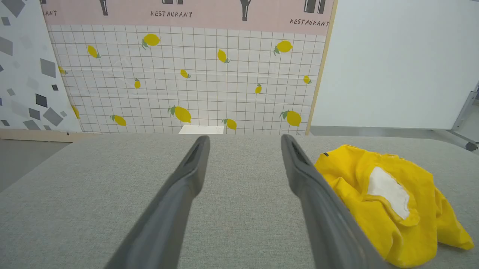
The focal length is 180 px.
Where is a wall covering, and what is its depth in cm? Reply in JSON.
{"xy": [172, 64], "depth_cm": 85.4}
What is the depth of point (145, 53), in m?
0.830
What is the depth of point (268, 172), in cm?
32.9
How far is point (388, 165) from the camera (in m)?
0.255
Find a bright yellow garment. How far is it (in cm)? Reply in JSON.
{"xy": [405, 238], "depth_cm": 18.8}
